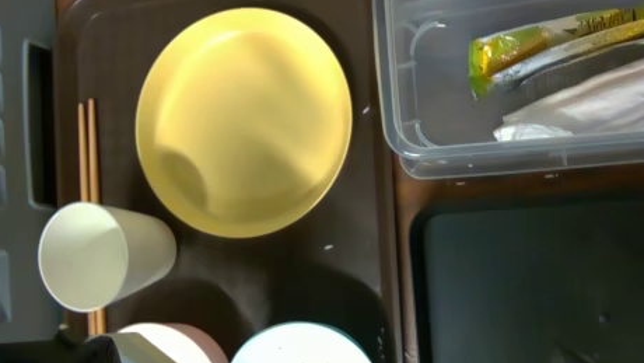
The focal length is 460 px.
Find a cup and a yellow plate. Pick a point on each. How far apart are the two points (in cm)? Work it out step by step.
Cup: pixel (108, 250), depth ≈ 32.4 cm
Yellow plate: pixel (244, 104), depth ≈ 38.2 cm
Offset in the image plane ≈ 14.6 cm
Depth offset = 38.2 - 32.4 = 5.8 cm
Straight-line distance = sqrt(offset in the image plane^2 + depth offset^2) = sqrt(14.6^2 + 5.8^2) = 15.7 cm
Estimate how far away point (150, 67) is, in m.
0.40
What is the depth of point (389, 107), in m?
0.26
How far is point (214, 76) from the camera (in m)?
0.39
